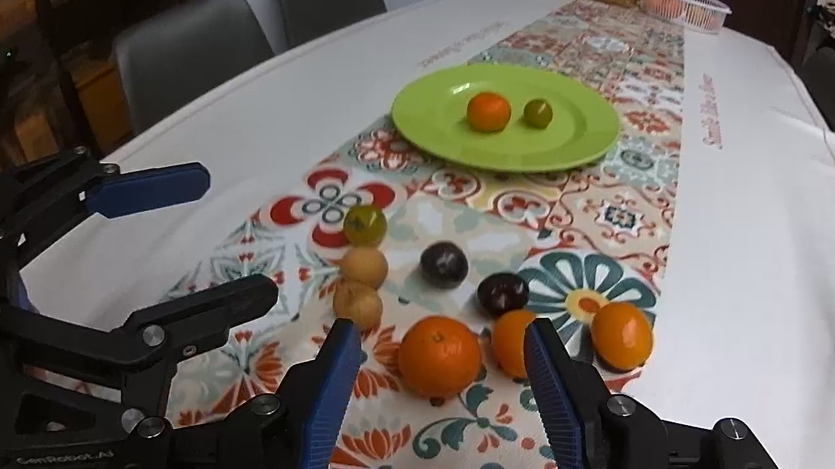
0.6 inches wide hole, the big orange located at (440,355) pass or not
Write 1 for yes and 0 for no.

0

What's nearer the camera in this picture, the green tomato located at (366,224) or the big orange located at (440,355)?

big orange

